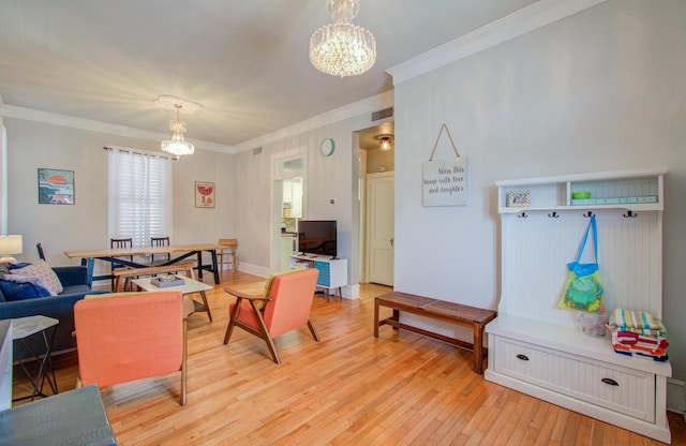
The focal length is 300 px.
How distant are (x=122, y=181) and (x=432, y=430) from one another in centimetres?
660

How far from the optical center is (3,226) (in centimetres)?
467

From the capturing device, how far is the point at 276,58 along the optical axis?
3334mm

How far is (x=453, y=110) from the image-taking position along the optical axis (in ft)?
10.2

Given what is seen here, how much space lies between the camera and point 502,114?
2.78 meters

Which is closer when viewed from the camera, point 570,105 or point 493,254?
point 570,105

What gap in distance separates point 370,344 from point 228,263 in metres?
5.23

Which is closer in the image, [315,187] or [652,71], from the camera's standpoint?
[652,71]

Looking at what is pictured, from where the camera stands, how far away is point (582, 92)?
237 centimetres

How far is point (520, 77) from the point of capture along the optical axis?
105 inches

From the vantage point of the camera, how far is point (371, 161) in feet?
20.4

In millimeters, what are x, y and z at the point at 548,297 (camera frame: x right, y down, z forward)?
(1704, 619, 2521)

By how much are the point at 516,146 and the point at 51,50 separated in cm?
475

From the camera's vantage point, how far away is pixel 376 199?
6016 millimetres

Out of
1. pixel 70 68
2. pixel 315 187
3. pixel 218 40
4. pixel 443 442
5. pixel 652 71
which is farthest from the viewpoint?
pixel 315 187

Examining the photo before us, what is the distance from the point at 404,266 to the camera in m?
3.54

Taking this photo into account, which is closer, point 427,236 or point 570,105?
point 570,105

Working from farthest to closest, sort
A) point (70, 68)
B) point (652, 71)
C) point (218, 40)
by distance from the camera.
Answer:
1. point (70, 68)
2. point (218, 40)
3. point (652, 71)

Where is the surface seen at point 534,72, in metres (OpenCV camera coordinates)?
(1.64, -1.29, 2.60)

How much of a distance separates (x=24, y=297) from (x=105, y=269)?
12.0 ft

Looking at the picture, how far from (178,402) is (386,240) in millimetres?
4318

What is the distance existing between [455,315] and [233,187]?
6303mm

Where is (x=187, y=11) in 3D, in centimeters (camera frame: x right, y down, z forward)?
(-133, -181, 259)
